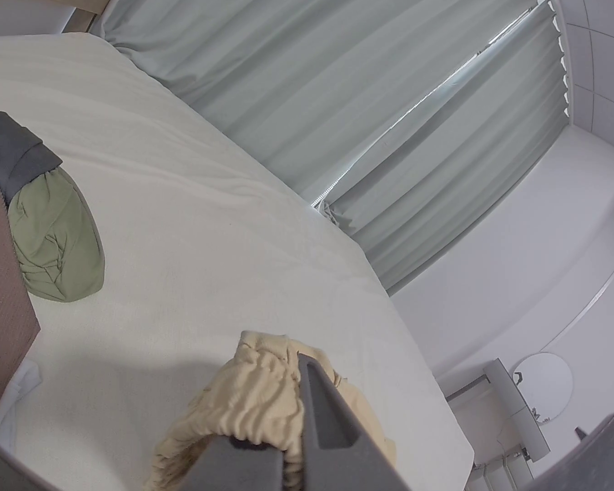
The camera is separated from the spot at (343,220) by 154.4 cm.
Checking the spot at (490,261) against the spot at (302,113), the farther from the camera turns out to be the spot at (490,261).
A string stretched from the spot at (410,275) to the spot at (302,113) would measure 176.6 cm.
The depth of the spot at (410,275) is 216.3 cm.
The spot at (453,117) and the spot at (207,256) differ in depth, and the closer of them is the spot at (207,256).
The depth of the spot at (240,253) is 44.8 cm.
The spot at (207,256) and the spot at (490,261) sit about 234.7 cm from each other.
